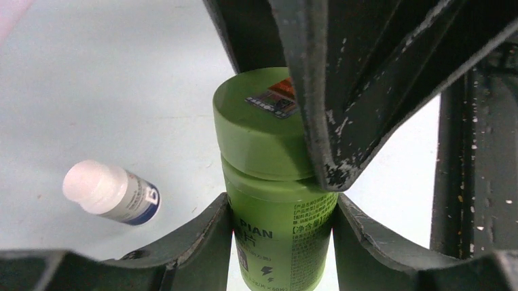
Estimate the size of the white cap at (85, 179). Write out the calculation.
Real span ≈ 4.0 cm
Opposite edges: (76, 164), (98, 201)
Span in the image = √((98 − 76)² + (201 − 164)²) = 43 px
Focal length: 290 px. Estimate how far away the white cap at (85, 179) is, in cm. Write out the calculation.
Distance from the camera = focal length × real span ÷ span in the image = 290 × 4.0 ÷ 43 = 27.0 cm
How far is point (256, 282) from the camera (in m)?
0.140
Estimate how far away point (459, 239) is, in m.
0.275
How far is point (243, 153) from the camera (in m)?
0.095
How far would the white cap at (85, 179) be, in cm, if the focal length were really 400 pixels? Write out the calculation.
Distance from the camera = focal length × real span ÷ span in the image = 400 × 4.0 ÷ 43 = 37.2 cm
